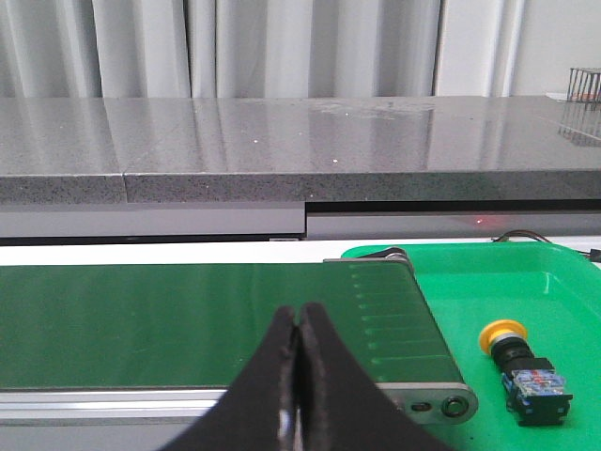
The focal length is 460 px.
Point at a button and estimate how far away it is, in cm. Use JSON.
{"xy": [523, 362], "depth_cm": 34.6}
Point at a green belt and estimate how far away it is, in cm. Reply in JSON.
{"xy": [188, 318], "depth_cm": 33.9}
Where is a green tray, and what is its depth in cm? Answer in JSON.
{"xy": [563, 281], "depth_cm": 49.8}
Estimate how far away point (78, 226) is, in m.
0.59
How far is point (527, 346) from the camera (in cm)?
36.5
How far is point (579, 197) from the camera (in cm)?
59.3
